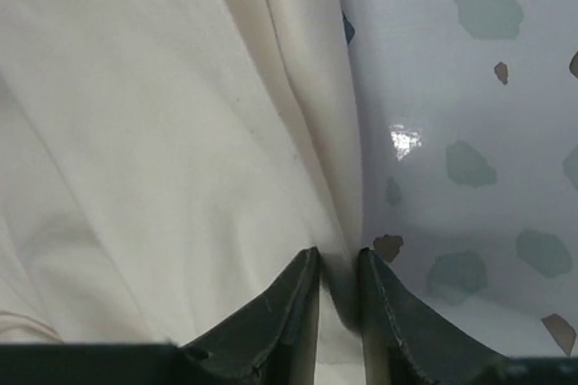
1. How far must I push the gripper forward so the fingertips line up with the cloth at x=139, y=124 in cm?
The cloth at x=139, y=124: 4.3 cm.
2. left or right of the jaws: the cloth at x=139, y=124
Going by the photo, left.
